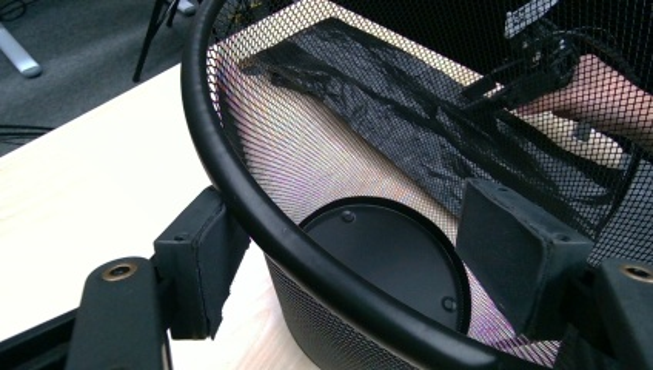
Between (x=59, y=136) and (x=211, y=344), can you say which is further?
(x=59, y=136)

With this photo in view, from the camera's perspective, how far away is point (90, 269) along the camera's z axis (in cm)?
32.6

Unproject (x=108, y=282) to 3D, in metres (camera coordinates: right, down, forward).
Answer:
(-0.041, 0.019, 0.062)

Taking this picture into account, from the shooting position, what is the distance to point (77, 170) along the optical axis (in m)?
0.39

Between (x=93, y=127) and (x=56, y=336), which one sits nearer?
(x=56, y=336)

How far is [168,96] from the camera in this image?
47.2 cm

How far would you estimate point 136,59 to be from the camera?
1.48 meters

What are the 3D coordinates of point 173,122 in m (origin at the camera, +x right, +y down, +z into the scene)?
(-0.202, -0.082, 0.444)

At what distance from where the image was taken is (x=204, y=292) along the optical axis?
0.233 feet

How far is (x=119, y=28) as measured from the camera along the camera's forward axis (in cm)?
160.0

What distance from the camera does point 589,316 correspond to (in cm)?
6.3

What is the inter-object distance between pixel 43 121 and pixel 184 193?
1265 mm

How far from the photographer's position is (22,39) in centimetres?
149.9

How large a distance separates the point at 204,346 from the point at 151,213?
0.16 m

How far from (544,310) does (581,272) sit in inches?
0.43

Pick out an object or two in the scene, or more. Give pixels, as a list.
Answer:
- black plastic bag (385, 93)

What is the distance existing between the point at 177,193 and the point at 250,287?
0.467 feet

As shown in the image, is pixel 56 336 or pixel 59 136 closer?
pixel 56 336
